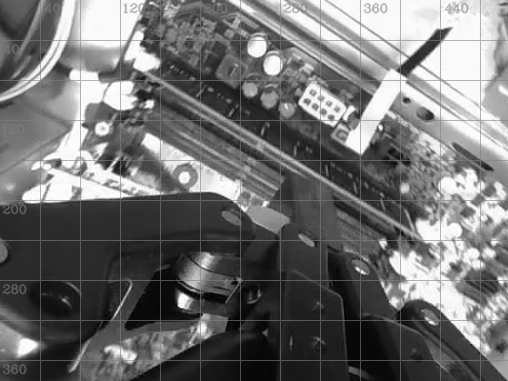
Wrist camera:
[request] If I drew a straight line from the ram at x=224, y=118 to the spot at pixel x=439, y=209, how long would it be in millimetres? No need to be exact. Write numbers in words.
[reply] One hundred sixteen millimetres.
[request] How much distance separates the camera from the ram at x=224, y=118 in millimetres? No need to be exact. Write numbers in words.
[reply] Two hundred eight millimetres.
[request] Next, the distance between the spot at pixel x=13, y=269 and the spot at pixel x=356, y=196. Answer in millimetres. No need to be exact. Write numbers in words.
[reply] One hundred sixty-three millimetres.
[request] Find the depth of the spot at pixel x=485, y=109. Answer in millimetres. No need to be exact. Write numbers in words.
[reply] Two hundred twenty-eight millimetres.
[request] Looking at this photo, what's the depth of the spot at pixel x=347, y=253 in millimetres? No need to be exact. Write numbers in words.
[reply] One hundred twenty-five millimetres.
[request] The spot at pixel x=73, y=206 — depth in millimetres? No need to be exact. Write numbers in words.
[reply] Ninety millimetres.
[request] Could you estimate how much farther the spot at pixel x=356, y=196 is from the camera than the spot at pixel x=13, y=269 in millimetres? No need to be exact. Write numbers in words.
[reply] One hundred forty-four millimetres.
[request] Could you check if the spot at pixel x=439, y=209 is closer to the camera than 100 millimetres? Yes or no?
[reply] No.
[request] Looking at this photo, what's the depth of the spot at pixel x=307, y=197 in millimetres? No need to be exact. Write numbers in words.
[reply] One hundred forty-seven millimetres.
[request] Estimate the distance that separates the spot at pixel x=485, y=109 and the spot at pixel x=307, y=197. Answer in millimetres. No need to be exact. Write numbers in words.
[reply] One hundred twenty-eight millimetres.
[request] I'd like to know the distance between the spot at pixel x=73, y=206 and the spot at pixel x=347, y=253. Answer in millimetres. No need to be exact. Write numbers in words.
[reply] Sixty-six millimetres.
